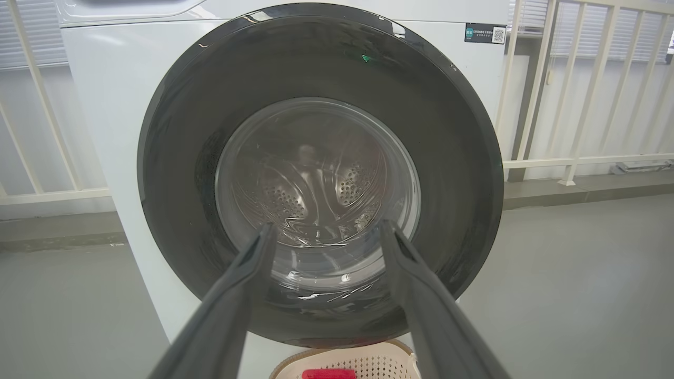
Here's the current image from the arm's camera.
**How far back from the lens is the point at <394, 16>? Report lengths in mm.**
348

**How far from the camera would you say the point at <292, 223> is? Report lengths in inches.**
18.3

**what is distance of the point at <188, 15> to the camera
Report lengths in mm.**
317

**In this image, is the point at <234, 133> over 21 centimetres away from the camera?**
Yes

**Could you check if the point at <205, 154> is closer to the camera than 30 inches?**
Yes

